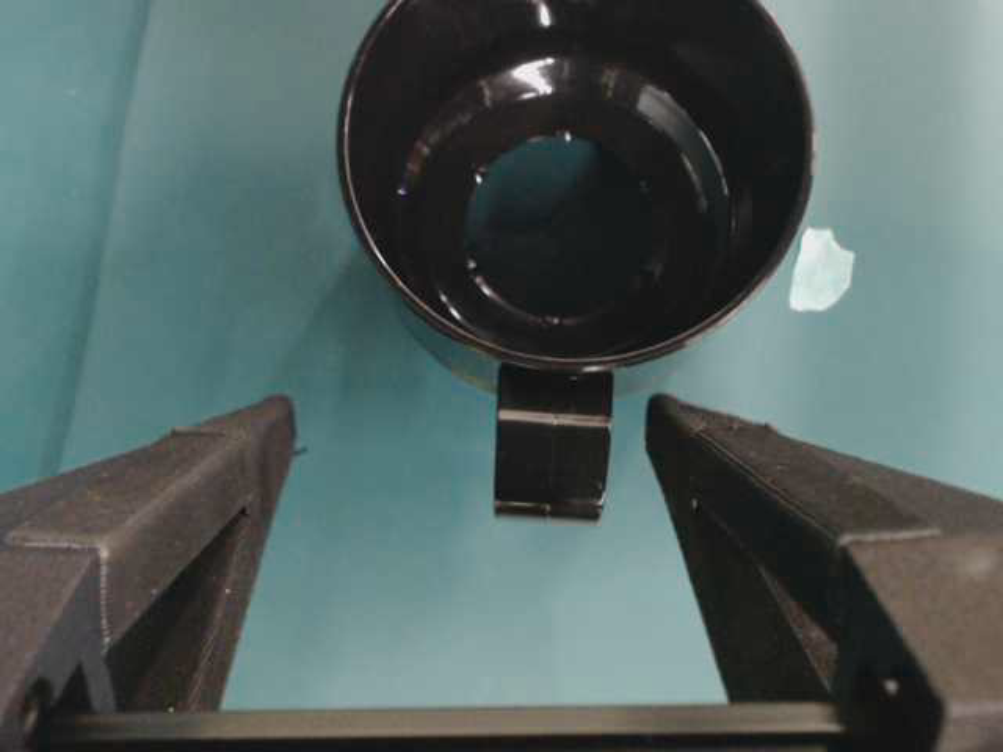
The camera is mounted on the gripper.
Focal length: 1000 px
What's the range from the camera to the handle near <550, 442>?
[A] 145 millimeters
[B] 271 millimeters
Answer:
A
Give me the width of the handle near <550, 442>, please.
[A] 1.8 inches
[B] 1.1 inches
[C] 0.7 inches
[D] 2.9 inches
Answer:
C
